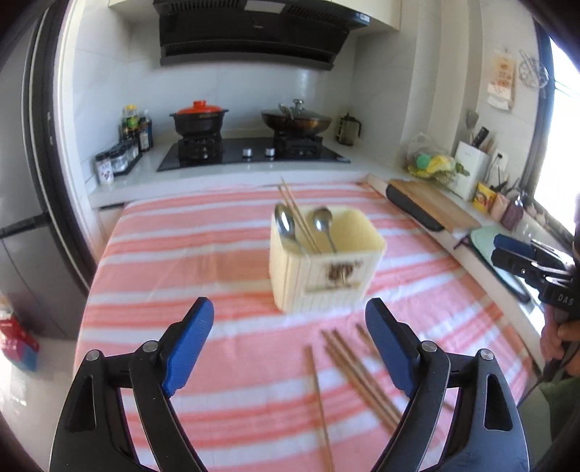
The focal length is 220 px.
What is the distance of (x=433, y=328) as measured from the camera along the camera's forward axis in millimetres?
333

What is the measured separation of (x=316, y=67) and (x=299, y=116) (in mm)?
457

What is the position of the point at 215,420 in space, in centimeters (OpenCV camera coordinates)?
(-9.0, 22.1, 20.0)

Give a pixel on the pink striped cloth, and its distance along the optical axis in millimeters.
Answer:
(181, 261), 410 millimeters

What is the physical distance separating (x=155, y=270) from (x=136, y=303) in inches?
3.33

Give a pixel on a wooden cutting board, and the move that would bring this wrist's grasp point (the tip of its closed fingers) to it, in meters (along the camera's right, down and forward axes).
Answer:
(431, 207), offset (0.438, -0.136, 0.450)

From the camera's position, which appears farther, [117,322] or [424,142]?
[424,142]

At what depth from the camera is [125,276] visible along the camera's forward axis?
35.5cm

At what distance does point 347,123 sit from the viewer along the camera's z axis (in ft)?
3.697

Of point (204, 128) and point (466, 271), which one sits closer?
point (466, 271)

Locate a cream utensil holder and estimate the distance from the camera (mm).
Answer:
(322, 261), 286 mm

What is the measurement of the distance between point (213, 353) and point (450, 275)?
1.795ft

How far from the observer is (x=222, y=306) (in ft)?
1.126

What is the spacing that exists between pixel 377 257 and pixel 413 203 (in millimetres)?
437

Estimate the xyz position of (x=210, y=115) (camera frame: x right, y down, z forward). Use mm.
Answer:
(-298, -476, 723)

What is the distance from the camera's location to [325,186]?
0.767m

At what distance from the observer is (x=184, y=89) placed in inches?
33.55

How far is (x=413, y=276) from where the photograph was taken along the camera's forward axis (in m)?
0.439

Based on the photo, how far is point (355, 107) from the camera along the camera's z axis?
1108 millimetres

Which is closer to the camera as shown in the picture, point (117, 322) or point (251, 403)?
point (251, 403)

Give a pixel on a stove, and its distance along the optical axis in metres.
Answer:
(253,153), 0.839 metres
